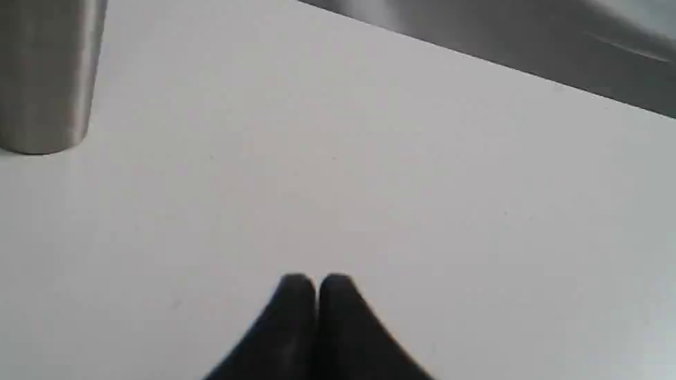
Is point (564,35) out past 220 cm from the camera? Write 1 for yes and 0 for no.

0

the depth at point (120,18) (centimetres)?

56

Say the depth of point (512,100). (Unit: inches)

26

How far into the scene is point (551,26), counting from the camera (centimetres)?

143

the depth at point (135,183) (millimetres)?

397

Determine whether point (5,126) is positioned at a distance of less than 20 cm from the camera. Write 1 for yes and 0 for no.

0

